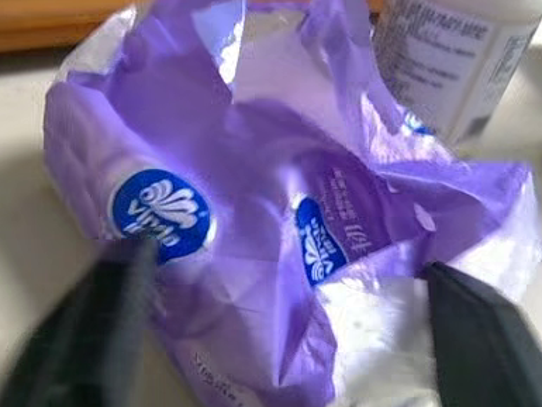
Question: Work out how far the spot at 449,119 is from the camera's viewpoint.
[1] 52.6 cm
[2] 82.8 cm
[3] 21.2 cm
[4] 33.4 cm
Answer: [3]

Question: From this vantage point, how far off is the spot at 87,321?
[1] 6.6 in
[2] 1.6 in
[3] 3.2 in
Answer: [3]

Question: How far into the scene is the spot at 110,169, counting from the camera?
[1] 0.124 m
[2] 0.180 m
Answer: [1]

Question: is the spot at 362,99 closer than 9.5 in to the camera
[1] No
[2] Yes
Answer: [2]

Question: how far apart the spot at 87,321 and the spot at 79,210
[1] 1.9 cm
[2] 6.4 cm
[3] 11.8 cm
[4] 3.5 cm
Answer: [2]

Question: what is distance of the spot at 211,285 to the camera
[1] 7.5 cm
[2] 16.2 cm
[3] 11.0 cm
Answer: [3]

